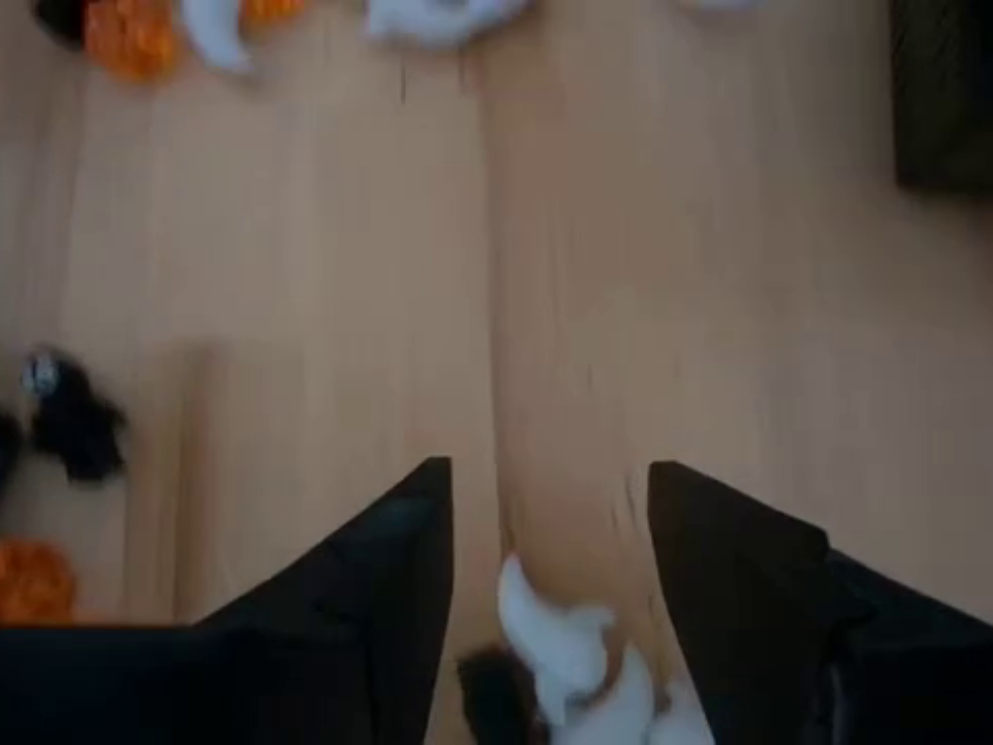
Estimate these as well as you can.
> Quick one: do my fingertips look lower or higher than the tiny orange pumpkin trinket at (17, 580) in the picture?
higher
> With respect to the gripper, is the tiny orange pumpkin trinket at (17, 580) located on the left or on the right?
left
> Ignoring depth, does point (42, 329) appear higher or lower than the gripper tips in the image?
higher
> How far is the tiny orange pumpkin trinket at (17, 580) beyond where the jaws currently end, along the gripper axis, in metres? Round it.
0.03
